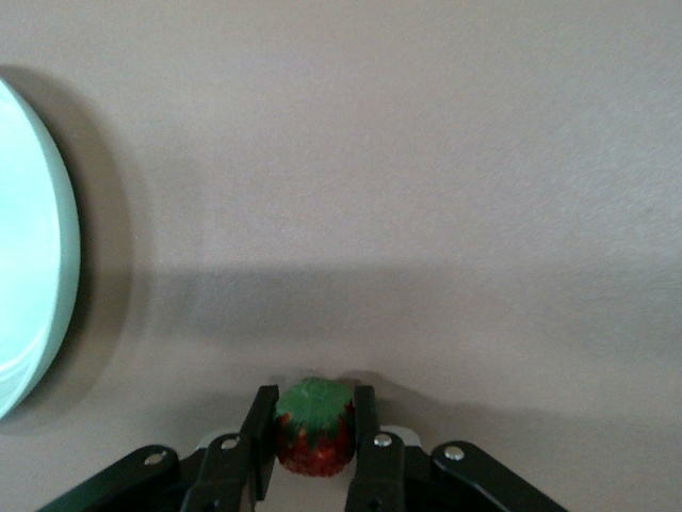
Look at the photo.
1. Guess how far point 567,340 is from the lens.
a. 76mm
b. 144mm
b
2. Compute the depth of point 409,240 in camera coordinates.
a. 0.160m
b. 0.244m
a
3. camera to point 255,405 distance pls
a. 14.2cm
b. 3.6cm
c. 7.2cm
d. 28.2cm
a
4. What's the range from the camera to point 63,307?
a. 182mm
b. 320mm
a
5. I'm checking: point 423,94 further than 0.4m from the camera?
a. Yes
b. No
b
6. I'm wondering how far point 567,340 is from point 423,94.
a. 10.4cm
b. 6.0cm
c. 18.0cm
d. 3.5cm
a
